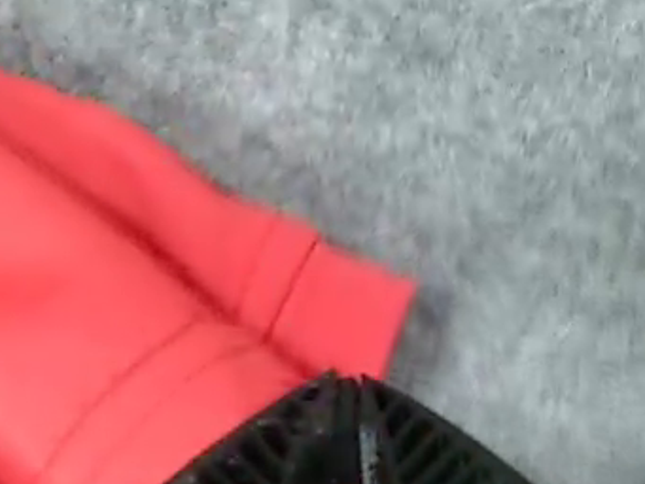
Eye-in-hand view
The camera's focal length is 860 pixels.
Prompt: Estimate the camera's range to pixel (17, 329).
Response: ~5.6 inches

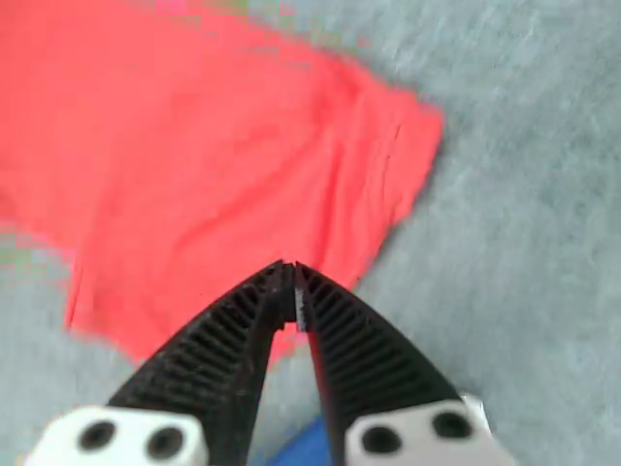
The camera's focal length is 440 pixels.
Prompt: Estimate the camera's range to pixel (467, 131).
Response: ~9.0 inches

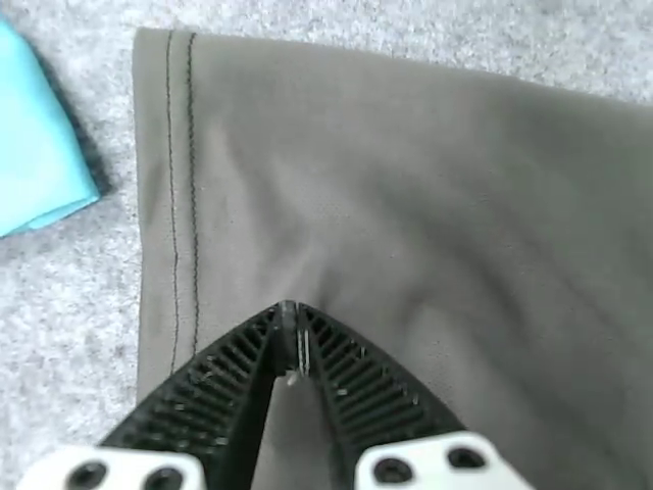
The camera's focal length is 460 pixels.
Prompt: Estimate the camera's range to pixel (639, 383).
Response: ~6.0 inches

